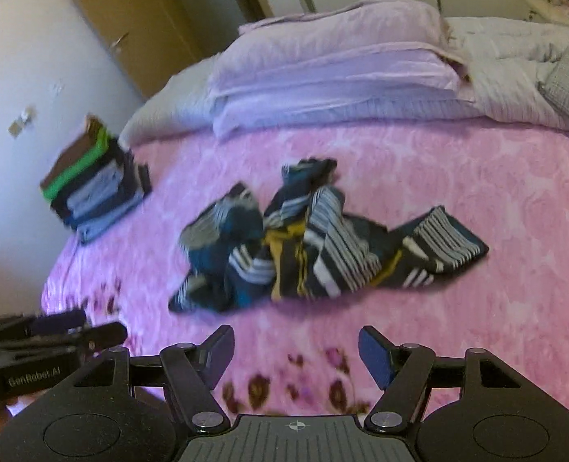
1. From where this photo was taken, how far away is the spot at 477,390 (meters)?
I'd say 0.06 m.
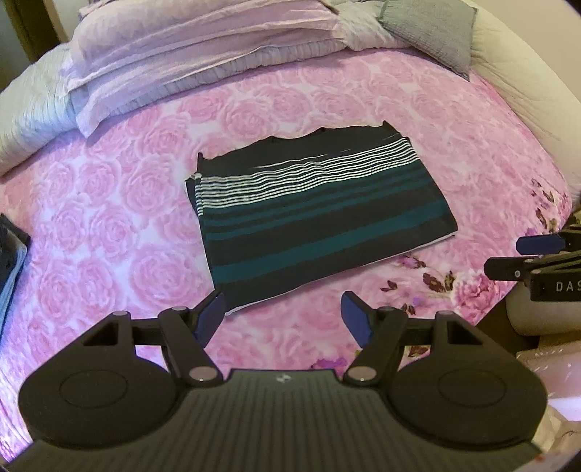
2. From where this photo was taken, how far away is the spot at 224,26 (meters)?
I'd say 0.51 m.
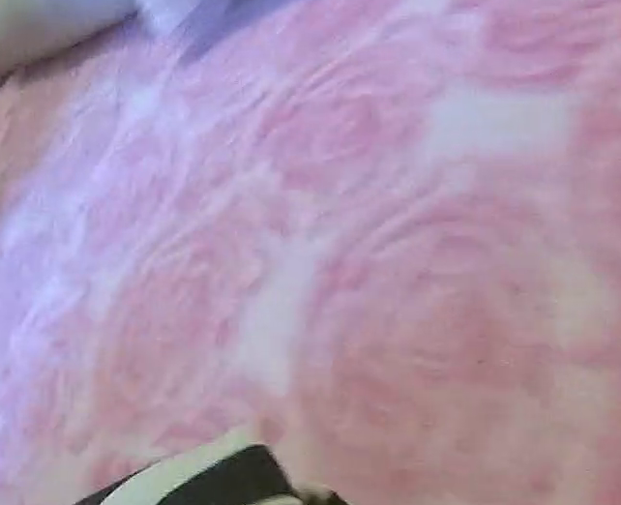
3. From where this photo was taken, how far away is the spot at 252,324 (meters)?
I'd say 0.32 m.
